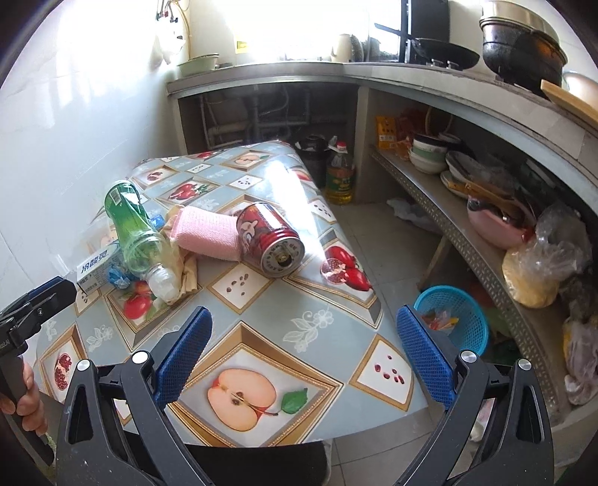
The image puts the spot at <340, 172> at a depth of 115.1 centimeters.
From the viewpoint of this photo, the spot at <296, 437> is 15.3 centimeters away.
The vector from the spot at <421, 83> to the spot at <496, 194> has a length of 39.4 centimeters.
Measured from the camera, the spot at <496, 194> is 50.1 centimeters away.
